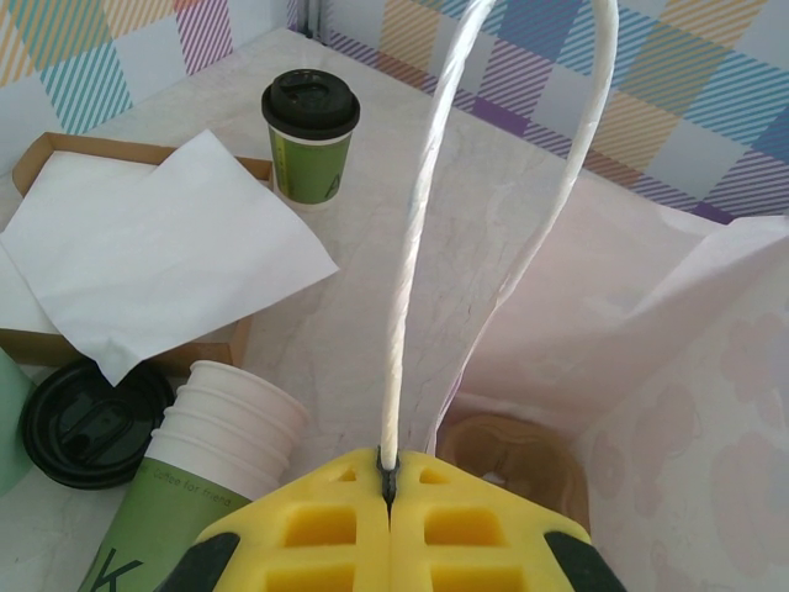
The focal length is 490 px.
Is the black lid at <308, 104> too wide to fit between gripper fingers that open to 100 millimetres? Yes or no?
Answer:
no
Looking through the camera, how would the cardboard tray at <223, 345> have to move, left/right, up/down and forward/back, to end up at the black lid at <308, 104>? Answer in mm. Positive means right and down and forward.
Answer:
(49, -202, 73)
